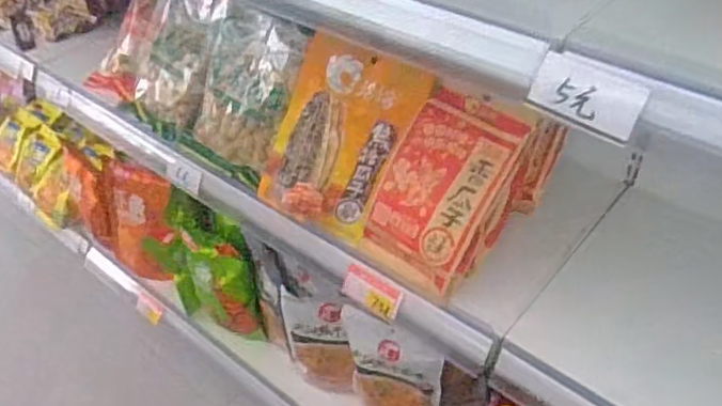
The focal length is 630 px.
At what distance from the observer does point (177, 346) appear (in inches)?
49.69

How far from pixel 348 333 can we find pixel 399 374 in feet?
0.31

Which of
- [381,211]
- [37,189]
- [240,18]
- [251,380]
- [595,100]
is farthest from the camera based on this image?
[37,189]

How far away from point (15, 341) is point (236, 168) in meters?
1.02

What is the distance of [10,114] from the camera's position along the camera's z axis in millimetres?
1535

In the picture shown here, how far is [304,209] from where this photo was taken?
2.405ft

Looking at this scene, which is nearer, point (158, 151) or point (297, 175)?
point (297, 175)

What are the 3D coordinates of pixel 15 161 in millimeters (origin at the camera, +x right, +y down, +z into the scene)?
(-799, -95, 1463)

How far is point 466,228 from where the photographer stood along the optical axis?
25.54 inches

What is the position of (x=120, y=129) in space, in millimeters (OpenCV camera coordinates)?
(-356, -108, 934)

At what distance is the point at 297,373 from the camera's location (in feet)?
3.62

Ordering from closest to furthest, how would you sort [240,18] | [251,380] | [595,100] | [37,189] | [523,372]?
[595,100] < [523,372] < [240,18] < [251,380] < [37,189]

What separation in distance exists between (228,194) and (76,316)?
0.77 metres

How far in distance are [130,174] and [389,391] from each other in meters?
0.63

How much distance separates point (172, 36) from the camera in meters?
0.94

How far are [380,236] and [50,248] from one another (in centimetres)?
107.1

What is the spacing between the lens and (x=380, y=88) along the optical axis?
0.72 m

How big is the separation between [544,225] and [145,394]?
2.894ft

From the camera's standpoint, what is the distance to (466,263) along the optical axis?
0.67 m

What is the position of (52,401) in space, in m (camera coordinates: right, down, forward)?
(-0.671, 0.431, 1.378)

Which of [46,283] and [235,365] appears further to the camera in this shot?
[46,283]

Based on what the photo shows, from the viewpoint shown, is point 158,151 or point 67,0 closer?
point 158,151

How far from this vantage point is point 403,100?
2.331 ft
